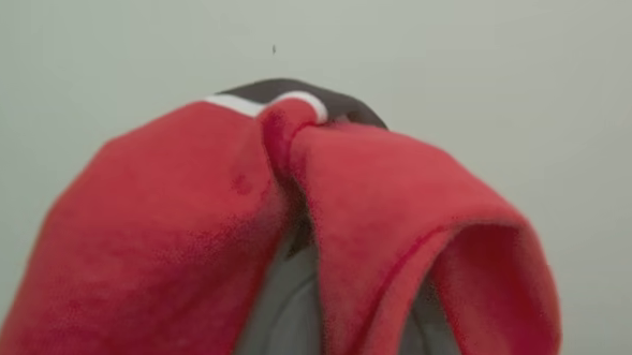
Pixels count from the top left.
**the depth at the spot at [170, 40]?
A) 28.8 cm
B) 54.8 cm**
B

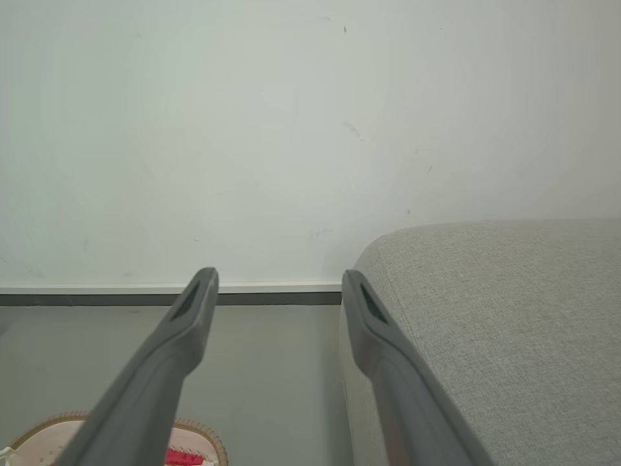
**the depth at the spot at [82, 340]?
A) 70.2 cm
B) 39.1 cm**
A

